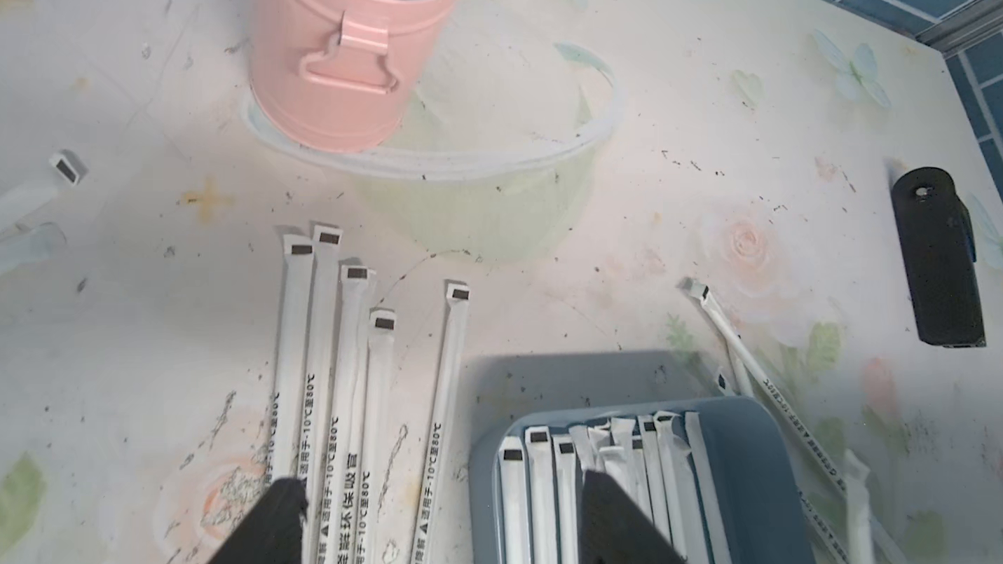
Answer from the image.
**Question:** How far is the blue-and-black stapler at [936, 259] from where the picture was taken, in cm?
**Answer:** Approximately 42.6 cm.

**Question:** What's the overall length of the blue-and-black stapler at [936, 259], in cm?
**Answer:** Roughly 16.0 cm.

